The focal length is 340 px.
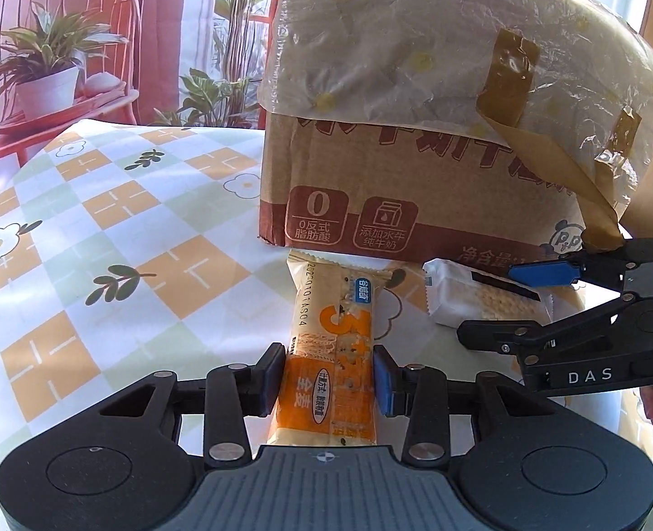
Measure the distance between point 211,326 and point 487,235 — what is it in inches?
7.42

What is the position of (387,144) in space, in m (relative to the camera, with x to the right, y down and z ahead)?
(0.033, -0.066, 0.174)

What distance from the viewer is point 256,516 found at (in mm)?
43

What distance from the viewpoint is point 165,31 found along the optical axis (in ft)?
1.825

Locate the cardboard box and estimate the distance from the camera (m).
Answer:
(405, 201), 0.200 m

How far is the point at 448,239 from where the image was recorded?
0.220 m

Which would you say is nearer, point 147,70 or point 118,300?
point 118,300

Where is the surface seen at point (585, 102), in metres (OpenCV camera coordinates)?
(0.158, -0.100, 0.144)

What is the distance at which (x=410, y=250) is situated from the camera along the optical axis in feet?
0.745

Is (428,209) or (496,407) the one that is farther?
(428,209)

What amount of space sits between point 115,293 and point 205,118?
2.546 feet

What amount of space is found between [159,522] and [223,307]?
0.505ft

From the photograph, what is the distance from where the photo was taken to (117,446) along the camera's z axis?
5.3cm

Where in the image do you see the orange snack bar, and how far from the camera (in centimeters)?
[333, 351], 13.8 centimeters

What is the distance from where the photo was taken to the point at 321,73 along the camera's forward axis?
0.480 ft

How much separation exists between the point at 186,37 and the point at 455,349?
825 millimetres

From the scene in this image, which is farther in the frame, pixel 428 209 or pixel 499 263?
pixel 499 263

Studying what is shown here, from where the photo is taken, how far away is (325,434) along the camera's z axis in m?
0.114

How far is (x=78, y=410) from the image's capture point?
0.400 feet
